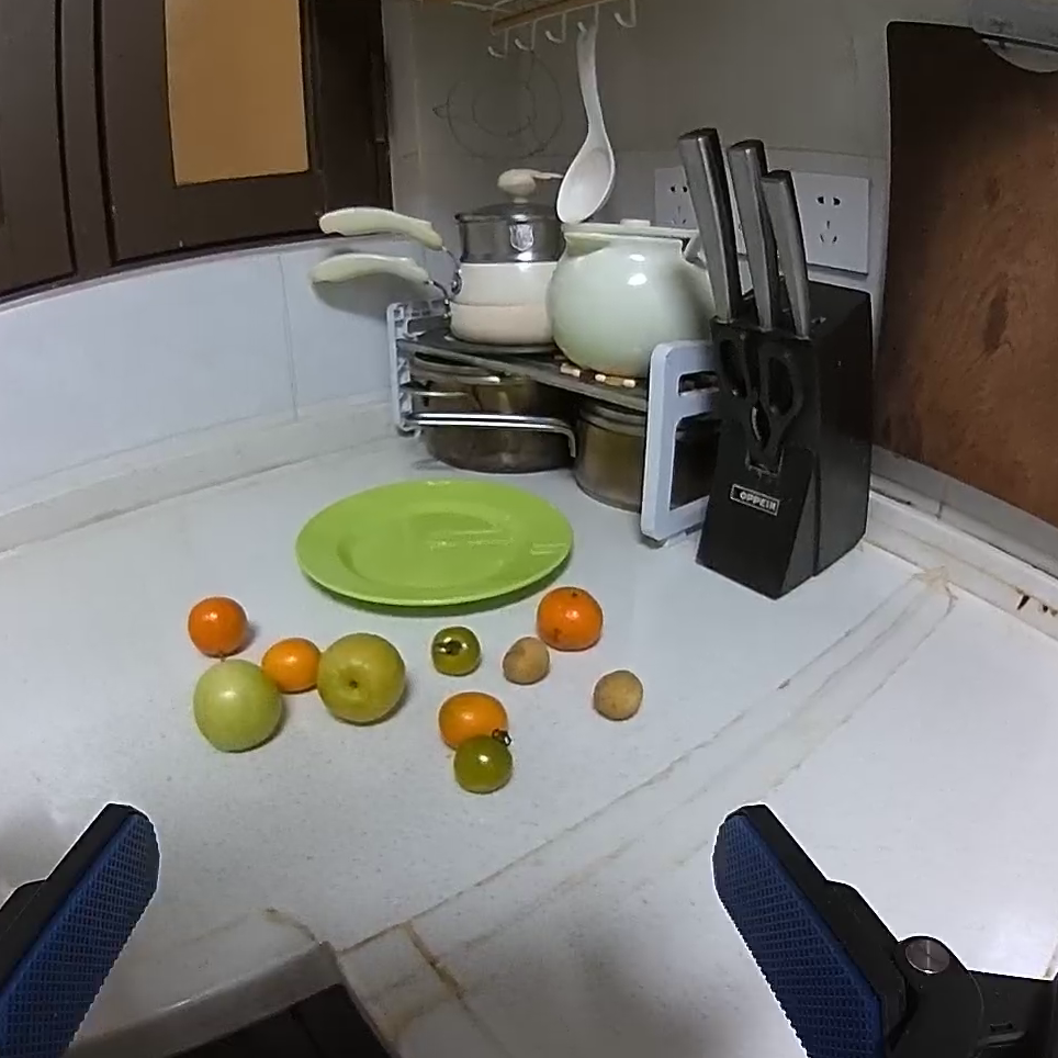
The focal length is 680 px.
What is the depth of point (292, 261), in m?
0.67
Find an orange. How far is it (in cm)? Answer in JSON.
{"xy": [466, 716], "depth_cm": 34.6}
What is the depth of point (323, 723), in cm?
38.1
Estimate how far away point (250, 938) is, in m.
0.26
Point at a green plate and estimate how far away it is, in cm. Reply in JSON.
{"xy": [412, 542], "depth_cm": 56.1}
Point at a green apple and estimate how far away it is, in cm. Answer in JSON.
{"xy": [362, 672], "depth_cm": 35.8}
